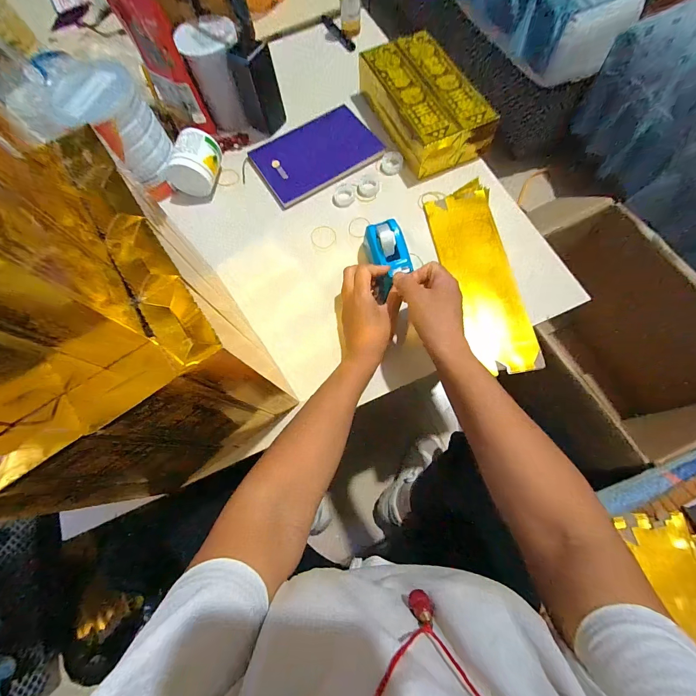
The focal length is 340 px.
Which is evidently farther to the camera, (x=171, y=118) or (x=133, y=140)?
(x=171, y=118)

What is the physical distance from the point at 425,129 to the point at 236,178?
1.114 ft

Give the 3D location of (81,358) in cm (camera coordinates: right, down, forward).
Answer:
(-17.9, 0.7, 22.5)

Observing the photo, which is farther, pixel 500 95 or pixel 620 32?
pixel 500 95

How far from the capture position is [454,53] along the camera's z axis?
1.040 m

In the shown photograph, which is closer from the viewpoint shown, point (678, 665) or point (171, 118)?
point (678, 665)

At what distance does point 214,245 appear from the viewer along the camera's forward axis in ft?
1.863

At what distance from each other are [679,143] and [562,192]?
32.2cm

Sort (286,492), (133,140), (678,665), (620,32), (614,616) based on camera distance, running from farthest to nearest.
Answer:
1. (620,32)
2. (133,140)
3. (286,492)
4. (614,616)
5. (678,665)

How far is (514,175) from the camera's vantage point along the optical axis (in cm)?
122.2

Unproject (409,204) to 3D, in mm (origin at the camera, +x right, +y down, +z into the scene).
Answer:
(104, -243, 569)

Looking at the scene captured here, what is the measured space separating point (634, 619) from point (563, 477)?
0.106 meters

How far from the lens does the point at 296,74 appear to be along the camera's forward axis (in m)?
0.677

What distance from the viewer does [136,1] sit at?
18.82 inches

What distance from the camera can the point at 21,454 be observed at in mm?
214

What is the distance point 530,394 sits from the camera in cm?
66.2

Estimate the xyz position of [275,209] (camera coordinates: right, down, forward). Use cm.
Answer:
(-12.7, -24.3, 58.6)

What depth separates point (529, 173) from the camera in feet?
3.877

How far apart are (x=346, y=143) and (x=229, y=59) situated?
0.220 metres

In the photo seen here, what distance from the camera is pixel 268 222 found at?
0.583m

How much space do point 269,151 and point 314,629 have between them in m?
0.692

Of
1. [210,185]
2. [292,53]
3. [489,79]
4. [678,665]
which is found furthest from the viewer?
[489,79]

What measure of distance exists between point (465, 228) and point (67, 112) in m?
0.602
